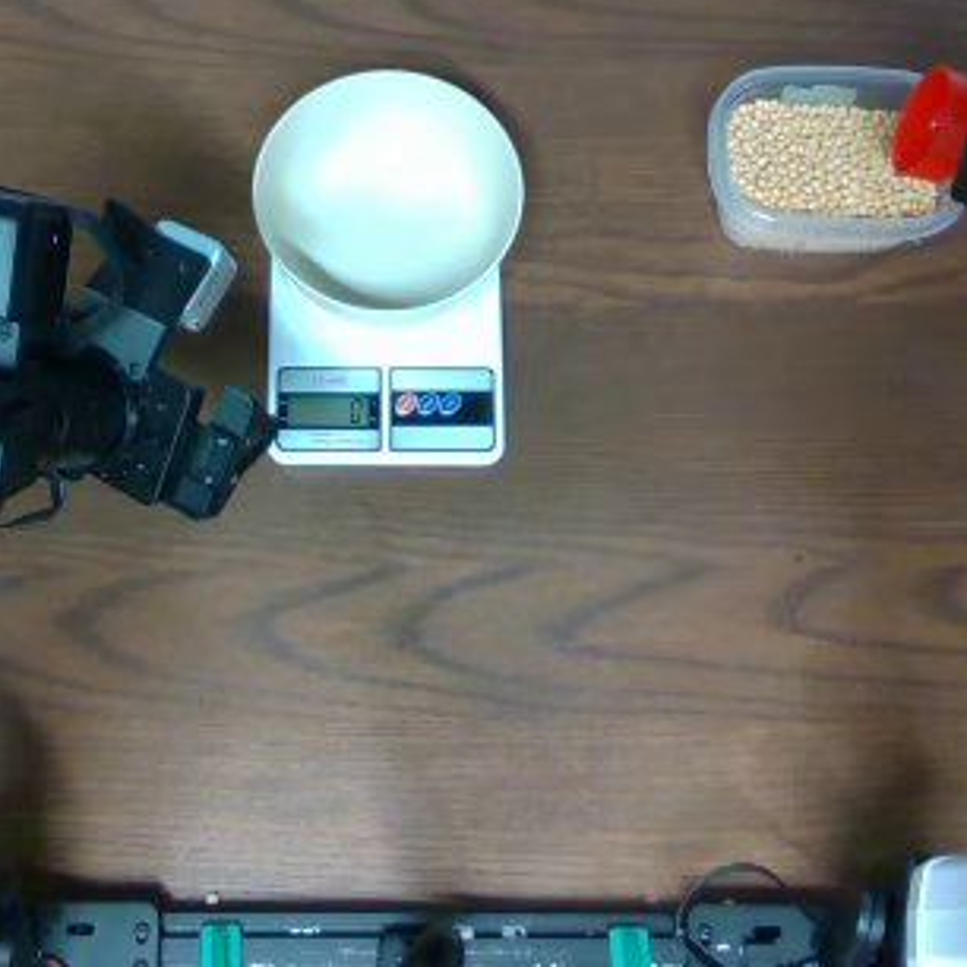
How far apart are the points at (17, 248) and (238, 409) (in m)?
0.153
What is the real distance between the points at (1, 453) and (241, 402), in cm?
17.6
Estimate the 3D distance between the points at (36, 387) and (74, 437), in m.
0.036
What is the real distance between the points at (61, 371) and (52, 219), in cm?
7.6
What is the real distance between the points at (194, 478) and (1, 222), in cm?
17.8
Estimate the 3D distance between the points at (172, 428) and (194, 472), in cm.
3.1
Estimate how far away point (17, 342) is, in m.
0.588
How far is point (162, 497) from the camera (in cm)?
69.8
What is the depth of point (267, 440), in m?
0.759
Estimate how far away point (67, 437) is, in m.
0.650
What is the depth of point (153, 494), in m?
0.692
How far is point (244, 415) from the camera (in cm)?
69.6
